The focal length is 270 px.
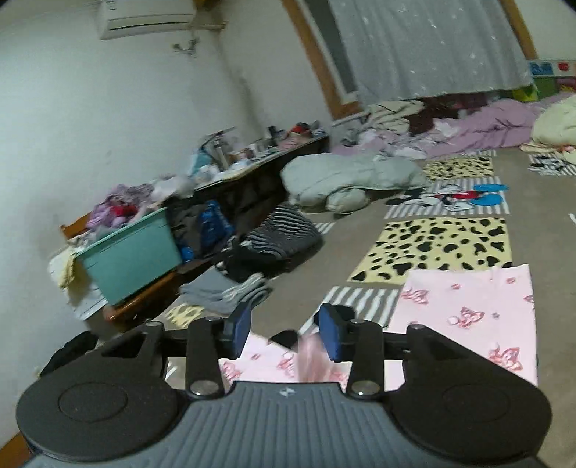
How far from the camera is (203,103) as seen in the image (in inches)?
74.91

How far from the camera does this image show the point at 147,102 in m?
1.563

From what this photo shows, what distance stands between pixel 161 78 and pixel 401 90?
65.25 inches

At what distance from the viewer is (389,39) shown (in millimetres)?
1257

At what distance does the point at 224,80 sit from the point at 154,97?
697 millimetres

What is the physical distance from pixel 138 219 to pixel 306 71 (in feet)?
5.109

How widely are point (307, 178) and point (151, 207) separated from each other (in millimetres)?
783

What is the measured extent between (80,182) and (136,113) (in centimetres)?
60.4

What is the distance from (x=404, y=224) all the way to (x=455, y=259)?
22.6 centimetres

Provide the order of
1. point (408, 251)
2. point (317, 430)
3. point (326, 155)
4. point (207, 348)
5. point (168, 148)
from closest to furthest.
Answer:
point (317, 430)
point (207, 348)
point (408, 251)
point (326, 155)
point (168, 148)

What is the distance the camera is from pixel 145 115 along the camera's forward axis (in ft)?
5.118

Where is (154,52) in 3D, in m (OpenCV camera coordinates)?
(-1.009, -1.396, 1.564)

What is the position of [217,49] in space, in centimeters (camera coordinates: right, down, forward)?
(-62.3, -165.8, 199.0)

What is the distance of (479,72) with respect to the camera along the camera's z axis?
1045 millimetres

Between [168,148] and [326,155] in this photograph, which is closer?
[326,155]

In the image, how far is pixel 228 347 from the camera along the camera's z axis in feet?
0.296

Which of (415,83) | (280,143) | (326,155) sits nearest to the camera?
(326,155)

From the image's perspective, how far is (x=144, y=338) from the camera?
0.253 ft

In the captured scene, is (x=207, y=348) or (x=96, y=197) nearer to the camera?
(x=207, y=348)

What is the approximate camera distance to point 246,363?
0.391m

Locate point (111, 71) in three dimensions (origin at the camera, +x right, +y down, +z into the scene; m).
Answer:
(-1.203, -1.135, 1.336)

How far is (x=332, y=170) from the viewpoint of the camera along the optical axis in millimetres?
919

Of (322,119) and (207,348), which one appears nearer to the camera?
(207,348)
